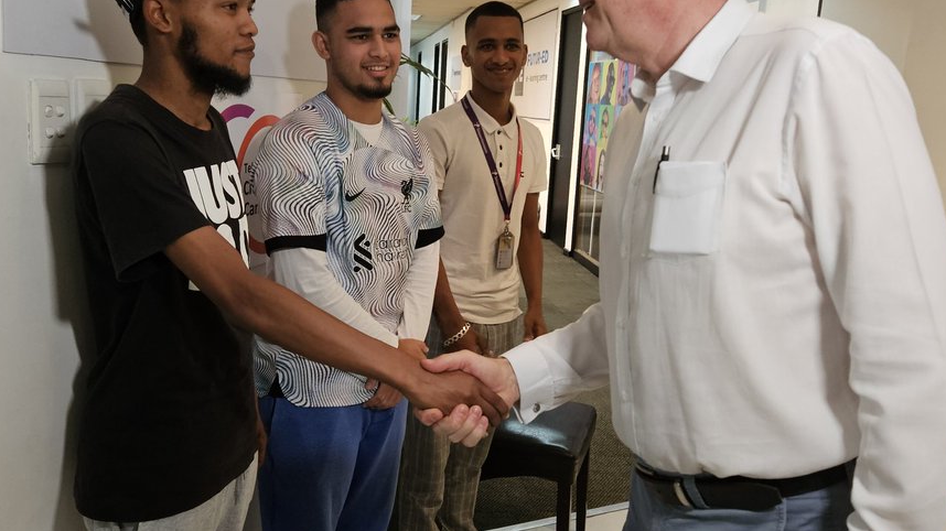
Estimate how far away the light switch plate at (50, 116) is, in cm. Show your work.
Endpoints: (50, 79), (50, 164)
Actual size ≈ 14.4 cm
Apparent size = 164 − 79 = 85 px
Focal length ≈ 830 px
Depth = focal length × actual size / apparent size = 830 × 14.4 / 85 = 140.6 cm
